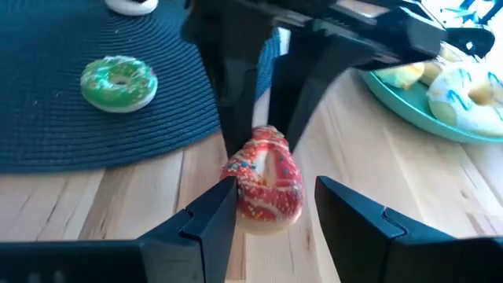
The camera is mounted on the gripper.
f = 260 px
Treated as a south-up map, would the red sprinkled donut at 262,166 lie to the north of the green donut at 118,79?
yes
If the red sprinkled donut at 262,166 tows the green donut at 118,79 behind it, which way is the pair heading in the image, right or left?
right
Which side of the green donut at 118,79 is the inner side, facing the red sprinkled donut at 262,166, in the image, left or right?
right
